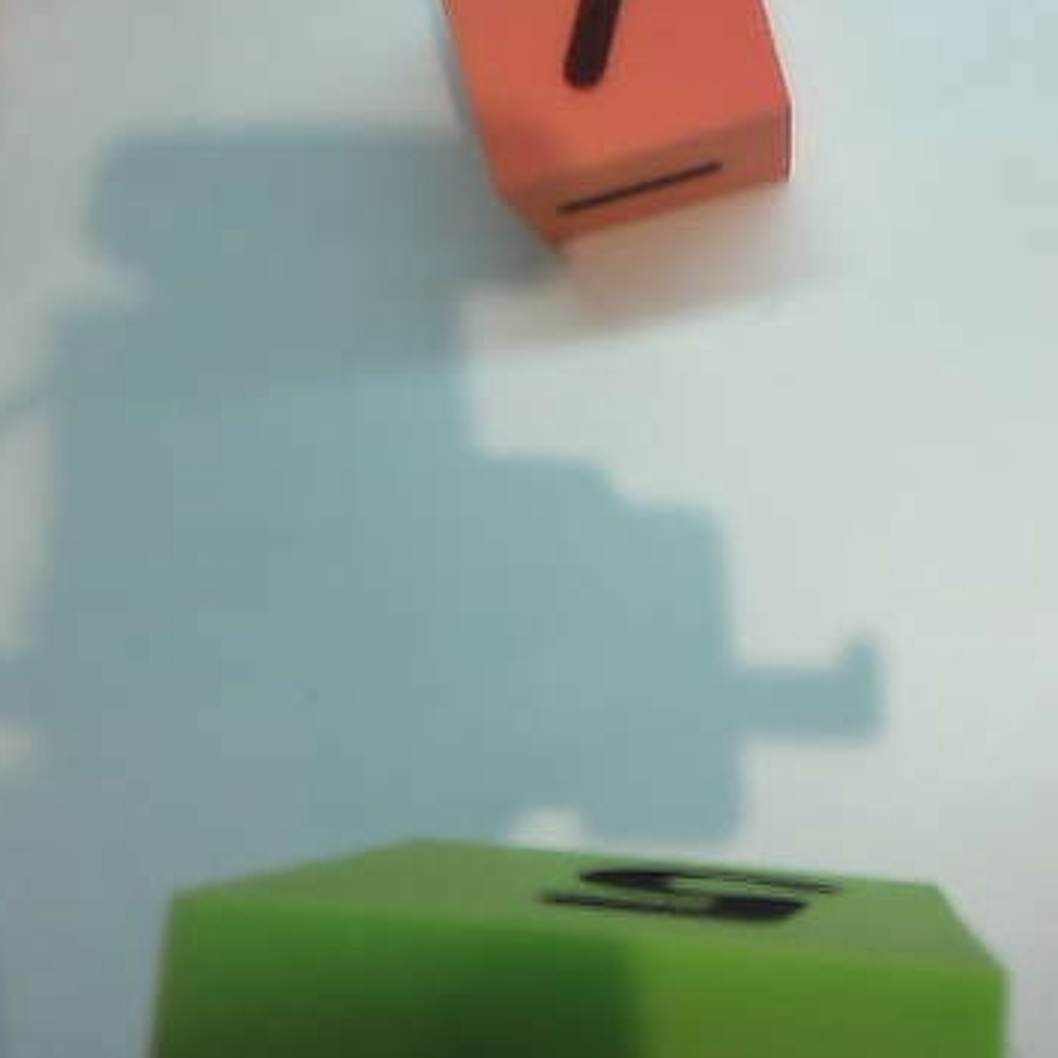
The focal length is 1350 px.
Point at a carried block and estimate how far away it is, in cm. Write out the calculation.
Position in the image: (431, 1038)
Edge pixels: (156, 1038), (999, 1038)
Apparent size = 999 - 156 = 843 px
Real size: about 4.7 cm
Distance = focal length * real size / apparent size = 1350 * 4.7 / 843 = 7.5 cm
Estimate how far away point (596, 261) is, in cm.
26.9
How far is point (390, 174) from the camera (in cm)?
27.1
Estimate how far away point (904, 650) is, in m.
0.267
